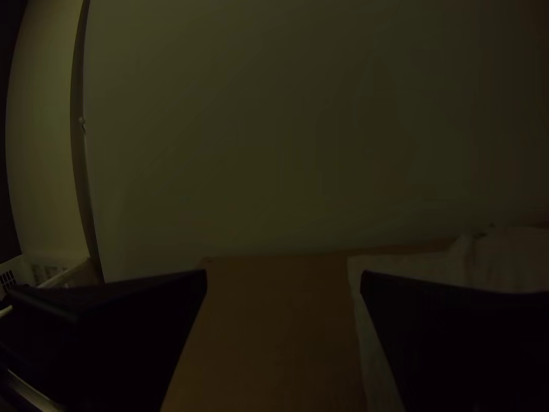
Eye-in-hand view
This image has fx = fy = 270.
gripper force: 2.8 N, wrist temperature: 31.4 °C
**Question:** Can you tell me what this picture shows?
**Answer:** It is a dim view past two dark gripper fingers of a brown surface with a pale, cloth-like item on the right, in front of a plain wall or panel.

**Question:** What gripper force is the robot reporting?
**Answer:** 2.8 N

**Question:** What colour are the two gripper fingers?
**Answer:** The gripper fingers are black.

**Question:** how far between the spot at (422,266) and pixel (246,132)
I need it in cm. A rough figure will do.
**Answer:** 44

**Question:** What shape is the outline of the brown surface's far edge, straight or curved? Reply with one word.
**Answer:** Straight

